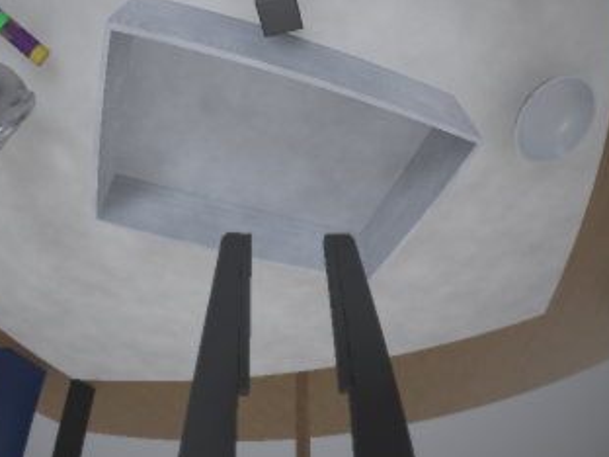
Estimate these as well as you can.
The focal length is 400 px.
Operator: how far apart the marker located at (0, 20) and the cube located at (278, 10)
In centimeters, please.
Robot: 20.2cm
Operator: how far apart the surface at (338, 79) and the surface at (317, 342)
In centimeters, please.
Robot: 45.1cm
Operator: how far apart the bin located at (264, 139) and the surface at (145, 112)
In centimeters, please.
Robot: 9.6cm
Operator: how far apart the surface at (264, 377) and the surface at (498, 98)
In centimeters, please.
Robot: 257.1cm
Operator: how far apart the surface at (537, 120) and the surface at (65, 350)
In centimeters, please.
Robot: 79.9cm
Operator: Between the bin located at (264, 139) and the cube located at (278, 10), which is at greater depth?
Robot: the bin
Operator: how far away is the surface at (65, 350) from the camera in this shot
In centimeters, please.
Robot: 63.7cm
